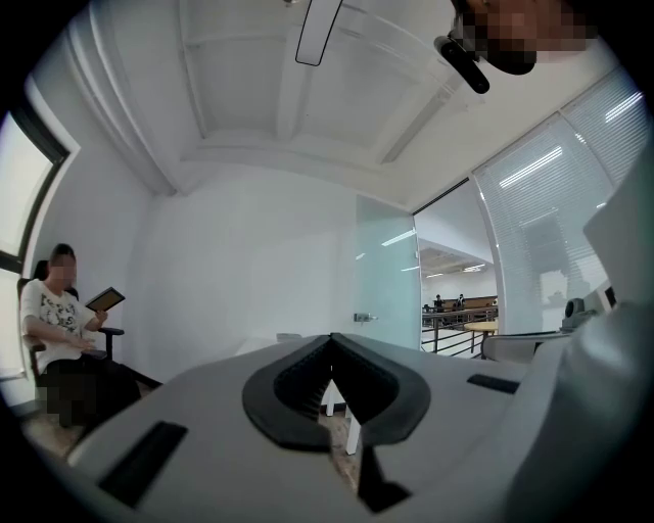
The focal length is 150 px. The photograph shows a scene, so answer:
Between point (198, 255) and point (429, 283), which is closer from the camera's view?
point (198, 255)

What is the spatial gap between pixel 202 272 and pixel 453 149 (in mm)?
3090

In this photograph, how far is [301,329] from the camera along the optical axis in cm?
129.6

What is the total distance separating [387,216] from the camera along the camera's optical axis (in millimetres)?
1762

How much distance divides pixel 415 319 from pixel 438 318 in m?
0.877

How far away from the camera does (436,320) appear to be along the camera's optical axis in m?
2.057

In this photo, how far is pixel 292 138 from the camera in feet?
6.163

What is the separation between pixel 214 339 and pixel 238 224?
3.472ft

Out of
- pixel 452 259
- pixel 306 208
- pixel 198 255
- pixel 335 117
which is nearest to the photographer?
pixel 198 255

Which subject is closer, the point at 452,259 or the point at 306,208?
the point at 306,208

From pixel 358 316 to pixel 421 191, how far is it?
186.8 centimetres

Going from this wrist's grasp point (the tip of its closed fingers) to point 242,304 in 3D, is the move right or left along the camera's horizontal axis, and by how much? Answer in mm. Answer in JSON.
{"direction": "left", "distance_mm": 735}

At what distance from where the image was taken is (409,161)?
2074 mm

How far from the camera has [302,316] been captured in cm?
132.4

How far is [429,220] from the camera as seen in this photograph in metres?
2.344

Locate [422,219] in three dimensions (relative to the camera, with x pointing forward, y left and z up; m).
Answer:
(2.269, -1.558, 0.683)

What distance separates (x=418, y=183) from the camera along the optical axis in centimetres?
192.2

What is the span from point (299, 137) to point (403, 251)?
7.132ft

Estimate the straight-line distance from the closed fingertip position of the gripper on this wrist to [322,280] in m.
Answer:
1.346

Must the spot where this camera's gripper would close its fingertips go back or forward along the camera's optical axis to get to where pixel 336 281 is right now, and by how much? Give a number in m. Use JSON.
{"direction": "forward", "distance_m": 1.378}

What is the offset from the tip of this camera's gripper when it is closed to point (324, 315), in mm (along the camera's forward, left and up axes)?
(1272, 41, -455)

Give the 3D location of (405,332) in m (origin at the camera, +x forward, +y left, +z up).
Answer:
(1.508, -0.850, -0.797)

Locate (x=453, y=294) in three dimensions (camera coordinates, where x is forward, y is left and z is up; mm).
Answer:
(5624, -5510, -1513)

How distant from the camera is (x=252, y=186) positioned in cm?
143.5

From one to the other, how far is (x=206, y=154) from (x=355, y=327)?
108.00 inches

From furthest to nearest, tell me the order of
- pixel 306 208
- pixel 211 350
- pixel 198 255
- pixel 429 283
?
pixel 429 283 > pixel 306 208 > pixel 198 255 > pixel 211 350
